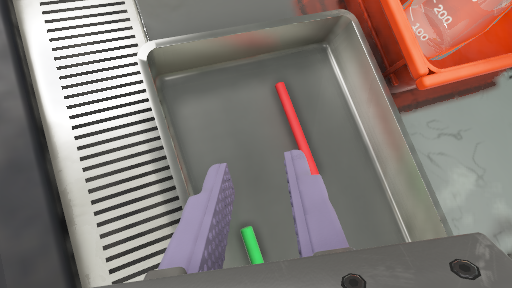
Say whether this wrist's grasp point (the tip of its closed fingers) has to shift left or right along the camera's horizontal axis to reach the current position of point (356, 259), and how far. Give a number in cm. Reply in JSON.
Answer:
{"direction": "right", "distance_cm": 2.0}

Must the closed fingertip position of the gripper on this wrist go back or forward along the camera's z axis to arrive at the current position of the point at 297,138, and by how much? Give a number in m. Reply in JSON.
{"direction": "forward", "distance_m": 0.113}

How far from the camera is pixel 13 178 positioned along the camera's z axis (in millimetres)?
197

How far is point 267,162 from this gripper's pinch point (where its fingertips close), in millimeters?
110

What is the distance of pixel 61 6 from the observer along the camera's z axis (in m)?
0.255

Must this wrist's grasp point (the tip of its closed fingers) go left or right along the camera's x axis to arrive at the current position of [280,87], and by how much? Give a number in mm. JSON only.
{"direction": "right", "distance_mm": 23}

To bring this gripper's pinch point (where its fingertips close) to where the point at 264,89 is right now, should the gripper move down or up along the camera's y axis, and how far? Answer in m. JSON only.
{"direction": "up", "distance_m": 0.072}

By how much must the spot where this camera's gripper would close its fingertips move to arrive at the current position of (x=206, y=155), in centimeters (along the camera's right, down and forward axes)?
(-4.7, -0.5, 9.8)

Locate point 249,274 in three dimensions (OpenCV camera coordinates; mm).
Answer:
(-1, 29, 61)

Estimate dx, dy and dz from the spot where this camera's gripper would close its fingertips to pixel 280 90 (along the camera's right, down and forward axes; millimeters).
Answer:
(23, -69, 120)

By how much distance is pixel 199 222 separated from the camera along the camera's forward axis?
10.4cm

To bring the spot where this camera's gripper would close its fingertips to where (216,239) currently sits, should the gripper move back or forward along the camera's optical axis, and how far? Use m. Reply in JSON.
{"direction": "back", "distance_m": 0.046}

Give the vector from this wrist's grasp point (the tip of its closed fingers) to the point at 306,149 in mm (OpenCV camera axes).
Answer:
(47, -11, 110)

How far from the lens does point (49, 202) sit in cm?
20.1

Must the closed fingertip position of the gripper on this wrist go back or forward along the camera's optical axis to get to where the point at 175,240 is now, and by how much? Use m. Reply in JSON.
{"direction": "back", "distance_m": 0.055}

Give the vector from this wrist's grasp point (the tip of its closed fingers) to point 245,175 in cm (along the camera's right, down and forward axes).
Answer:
(-1.1, 1.3, 10.2)

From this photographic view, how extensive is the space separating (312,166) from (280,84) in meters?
0.087

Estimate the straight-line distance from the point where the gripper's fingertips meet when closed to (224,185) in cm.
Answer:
2.5
